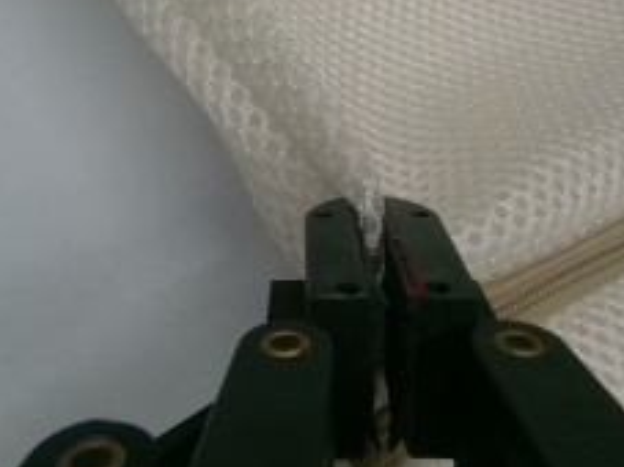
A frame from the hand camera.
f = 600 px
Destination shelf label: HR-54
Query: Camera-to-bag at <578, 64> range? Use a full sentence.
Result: The bag at <578, 64> lies at roughly 189 millimetres from the camera.
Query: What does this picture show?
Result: A black robot gripper is pinching a fold of a whitish mesh item with a beige zipper, which lies on a plain pale surface.
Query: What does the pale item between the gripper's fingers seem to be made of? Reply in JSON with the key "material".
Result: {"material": "mesh fabric"}
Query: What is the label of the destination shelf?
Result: The destination shelf label is HR-54.
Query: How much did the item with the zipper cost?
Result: Can't tell from the photo.
